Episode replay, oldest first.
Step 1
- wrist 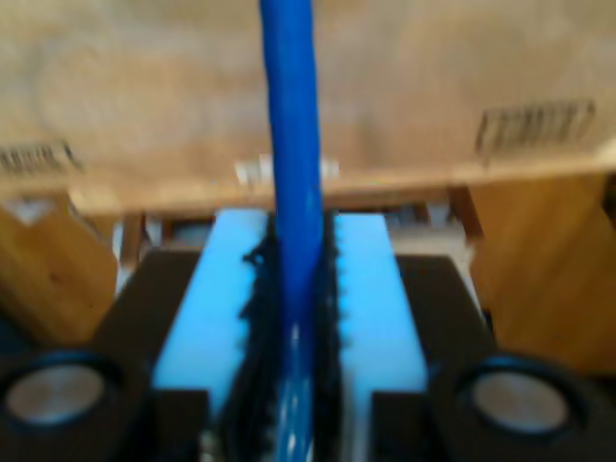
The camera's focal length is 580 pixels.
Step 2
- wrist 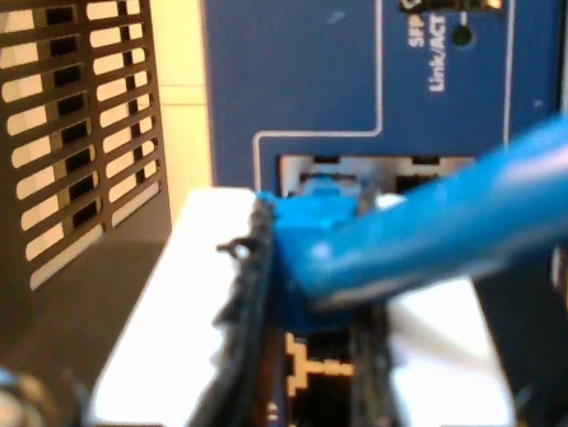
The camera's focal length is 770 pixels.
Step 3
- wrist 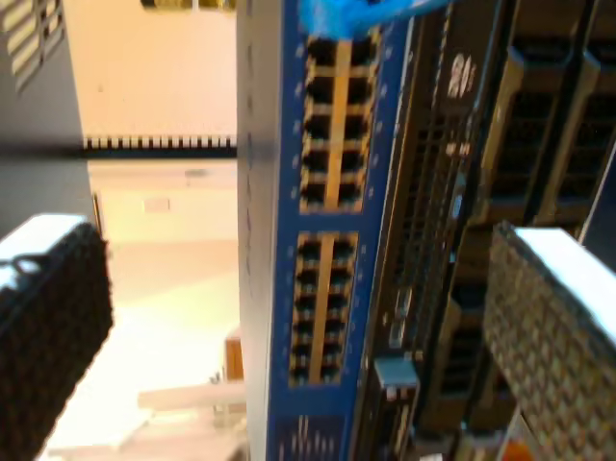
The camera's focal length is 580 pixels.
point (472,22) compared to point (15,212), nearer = point (472,22)
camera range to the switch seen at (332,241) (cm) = 25.3
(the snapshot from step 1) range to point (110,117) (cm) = 37.3
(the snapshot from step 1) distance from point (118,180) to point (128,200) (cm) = 17.2
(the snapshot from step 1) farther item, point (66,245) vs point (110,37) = point (66,245)
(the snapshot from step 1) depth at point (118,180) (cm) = 42.1
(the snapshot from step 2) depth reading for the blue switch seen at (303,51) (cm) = 10.0
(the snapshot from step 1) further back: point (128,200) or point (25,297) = point (25,297)
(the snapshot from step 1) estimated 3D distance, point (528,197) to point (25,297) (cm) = 173.0
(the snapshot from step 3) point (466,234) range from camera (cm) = 25.4
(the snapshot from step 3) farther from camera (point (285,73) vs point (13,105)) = point (13,105)
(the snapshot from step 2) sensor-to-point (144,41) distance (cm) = 50.4
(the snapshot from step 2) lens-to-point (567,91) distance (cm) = 9.6
